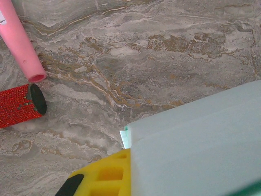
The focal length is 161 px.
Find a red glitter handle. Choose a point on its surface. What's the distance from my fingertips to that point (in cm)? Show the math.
Where the fingertips would meet: at (134, 158), depth: about 9.3 cm
Red glitter handle: at (18, 107), depth: about 15.9 cm
Forward = object depth - fingertip depth = 15.9 - 9.3 = 6.6 cm
Right of the fingertips: about -11.6 cm
Down from the fingertips: about -2.6 cm
Straight-line distance = sqrt(forward^2 + right^2 + down^2) = sqrt(6.6^2 + (-11.6)^2 + (-2.6)^2) = 13.6 cm
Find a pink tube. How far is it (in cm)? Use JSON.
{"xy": [22, 45], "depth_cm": 19.2}
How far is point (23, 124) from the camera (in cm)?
18.9
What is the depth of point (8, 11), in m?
0.20
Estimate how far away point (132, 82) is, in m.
0.21
